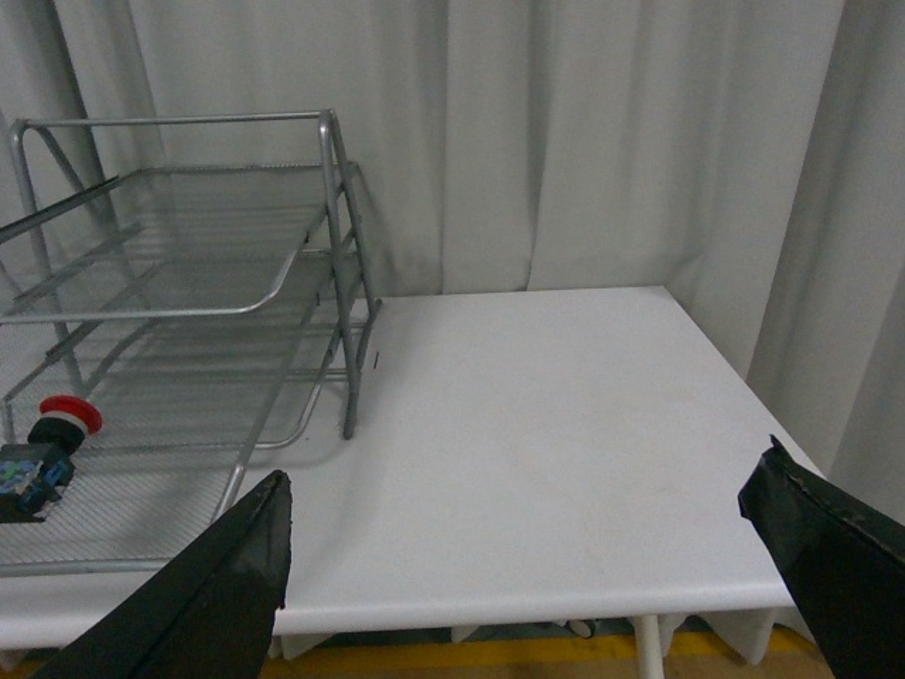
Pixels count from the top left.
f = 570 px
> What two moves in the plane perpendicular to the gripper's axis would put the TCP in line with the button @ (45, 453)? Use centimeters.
Left 29.6 cm, down 19.2 cm.
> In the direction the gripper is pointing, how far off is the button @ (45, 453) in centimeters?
Approximately 22.5 cm.
